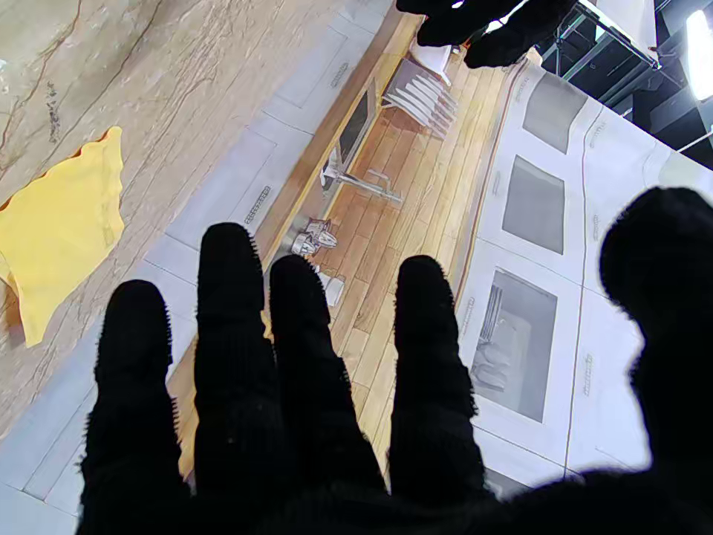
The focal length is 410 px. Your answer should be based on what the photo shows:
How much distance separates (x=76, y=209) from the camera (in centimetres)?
31.3

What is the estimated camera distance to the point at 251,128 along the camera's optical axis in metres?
0.706

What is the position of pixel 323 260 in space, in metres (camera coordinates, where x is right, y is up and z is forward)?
(-0.053, 0.011, 0.634)

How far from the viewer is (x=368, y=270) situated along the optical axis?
64.2 centimetres

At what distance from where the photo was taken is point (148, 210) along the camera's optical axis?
465 mm

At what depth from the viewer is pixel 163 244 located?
0.577 metres

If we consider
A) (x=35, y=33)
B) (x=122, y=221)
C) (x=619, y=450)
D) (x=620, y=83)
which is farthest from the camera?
(x=620, y=83)

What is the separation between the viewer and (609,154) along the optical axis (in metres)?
0.986

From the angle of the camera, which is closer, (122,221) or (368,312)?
(122,221)

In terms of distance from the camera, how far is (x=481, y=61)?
0.247 metres

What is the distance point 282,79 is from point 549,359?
0.668 meters

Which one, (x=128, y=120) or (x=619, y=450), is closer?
(x=128, y=120)

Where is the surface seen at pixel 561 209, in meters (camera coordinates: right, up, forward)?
(0.403, 0.114, 0.843)

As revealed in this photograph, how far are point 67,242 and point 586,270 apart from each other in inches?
31.91

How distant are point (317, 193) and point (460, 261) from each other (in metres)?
0.266

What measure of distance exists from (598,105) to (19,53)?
1.165 metres

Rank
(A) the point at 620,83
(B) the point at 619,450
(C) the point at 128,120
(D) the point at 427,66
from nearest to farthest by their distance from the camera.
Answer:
(C) the point at 128,120, (B) the point at 619,450, (D) the point at 427,66, (A) the point at 620,83

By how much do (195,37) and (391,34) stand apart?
65.9cm

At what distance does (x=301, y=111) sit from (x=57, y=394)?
0.597 meters

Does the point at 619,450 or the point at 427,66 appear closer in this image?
the point at 619,450

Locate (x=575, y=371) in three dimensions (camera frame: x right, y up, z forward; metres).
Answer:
(0.341, -0.164, 0.668)

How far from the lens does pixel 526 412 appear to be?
0.610 m

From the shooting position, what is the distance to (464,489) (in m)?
0.090
